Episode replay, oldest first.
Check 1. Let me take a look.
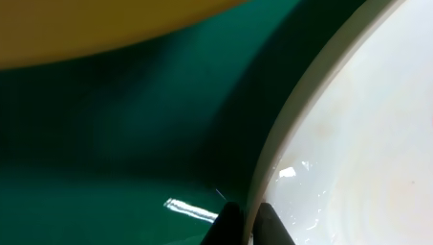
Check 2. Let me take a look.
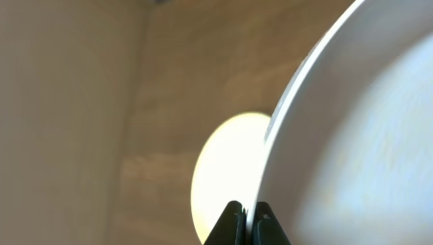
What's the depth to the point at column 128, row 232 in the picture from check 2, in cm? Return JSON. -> {"value_cm": 62.1}
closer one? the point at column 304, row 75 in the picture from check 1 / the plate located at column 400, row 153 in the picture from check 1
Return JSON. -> {"value": "point at column 304, row 75 in the picture from check 1"}
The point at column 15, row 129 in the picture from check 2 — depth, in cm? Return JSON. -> {"value_cm": 60.2}
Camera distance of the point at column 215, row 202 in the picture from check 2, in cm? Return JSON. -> {"value_cm": 43.9}
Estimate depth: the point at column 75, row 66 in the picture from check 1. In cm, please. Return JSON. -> {"value_cm": 7.5}
